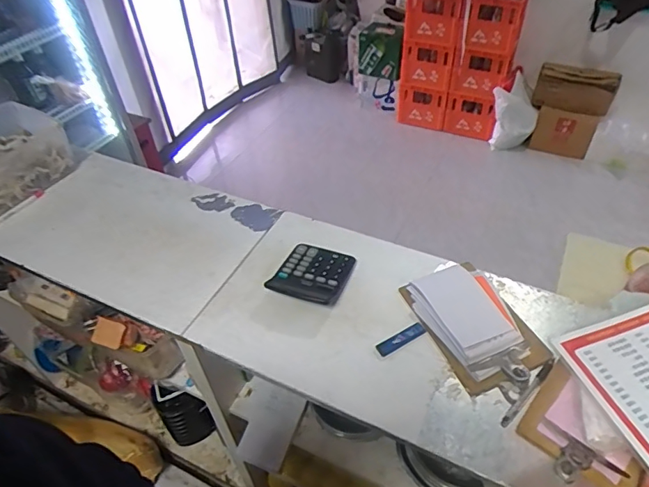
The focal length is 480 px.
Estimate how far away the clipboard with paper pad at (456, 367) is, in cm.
74.4
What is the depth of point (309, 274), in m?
0.82
